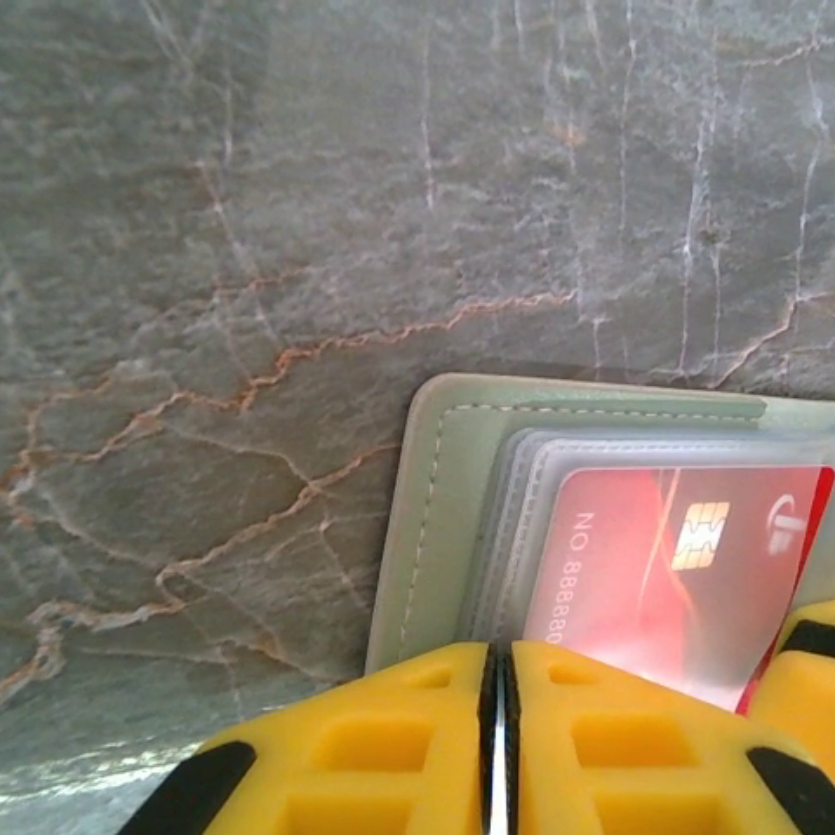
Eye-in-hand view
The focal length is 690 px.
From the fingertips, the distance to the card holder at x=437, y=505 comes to 1 inch.
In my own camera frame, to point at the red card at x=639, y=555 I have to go up.
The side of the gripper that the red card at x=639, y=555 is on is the right.
